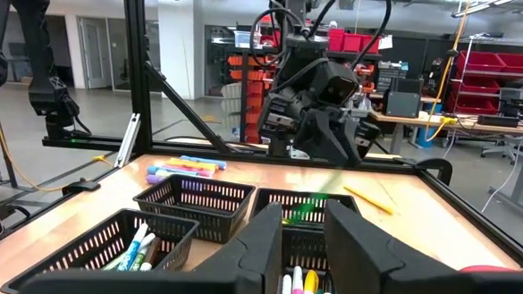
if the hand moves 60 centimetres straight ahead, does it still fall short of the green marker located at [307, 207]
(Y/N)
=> N.
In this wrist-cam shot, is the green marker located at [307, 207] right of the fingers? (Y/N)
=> Y.
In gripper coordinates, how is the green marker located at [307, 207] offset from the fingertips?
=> 4.5 centimetres right / 17.8 centimetres down / 31.8 centimetres forward.
